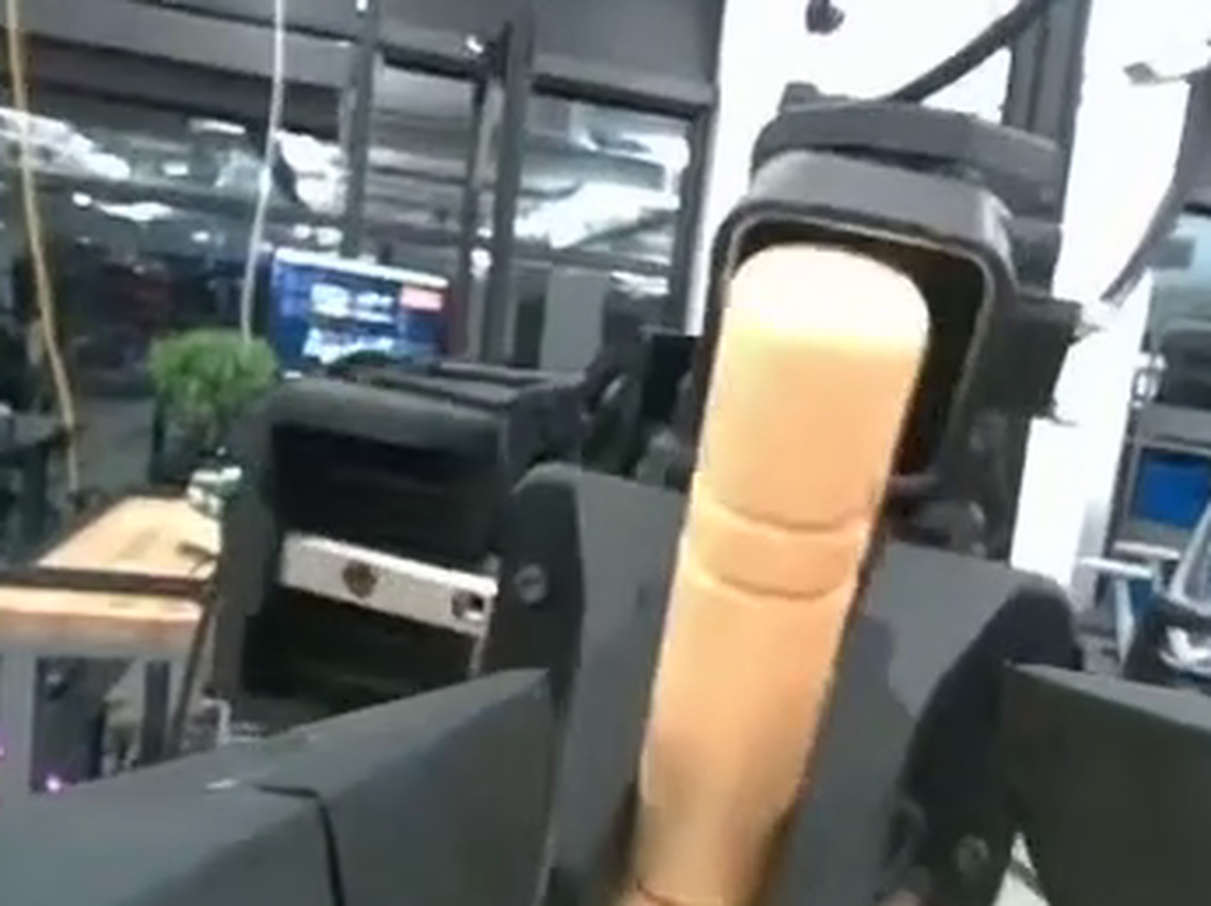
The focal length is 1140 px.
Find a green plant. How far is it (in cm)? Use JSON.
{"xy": [211, 365], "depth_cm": 208.9}
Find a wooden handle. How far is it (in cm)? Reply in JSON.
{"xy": [827, 323], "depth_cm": 9.2}
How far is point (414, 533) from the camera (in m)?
0.197
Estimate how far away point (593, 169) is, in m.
4.821
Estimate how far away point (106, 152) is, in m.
4.177
